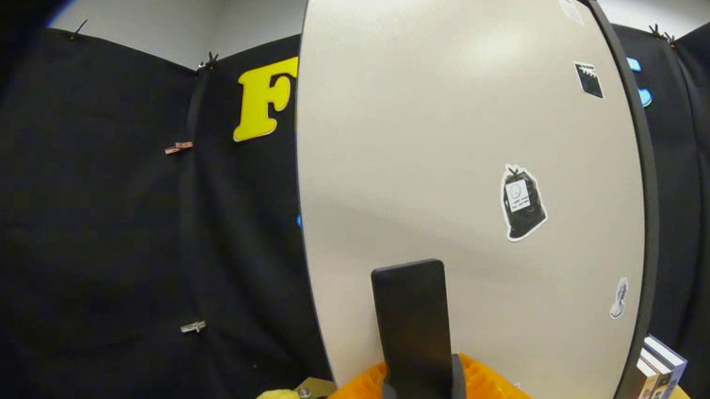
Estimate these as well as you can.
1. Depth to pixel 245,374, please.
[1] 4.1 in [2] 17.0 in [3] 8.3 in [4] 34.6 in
4
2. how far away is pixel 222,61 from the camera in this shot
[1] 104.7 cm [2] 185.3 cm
1
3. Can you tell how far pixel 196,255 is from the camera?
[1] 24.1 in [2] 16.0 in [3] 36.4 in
3
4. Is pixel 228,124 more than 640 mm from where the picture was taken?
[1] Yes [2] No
1
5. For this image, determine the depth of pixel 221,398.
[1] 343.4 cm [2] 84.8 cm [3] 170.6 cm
2
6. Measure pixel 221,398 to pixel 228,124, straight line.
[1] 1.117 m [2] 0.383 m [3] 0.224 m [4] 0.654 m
1
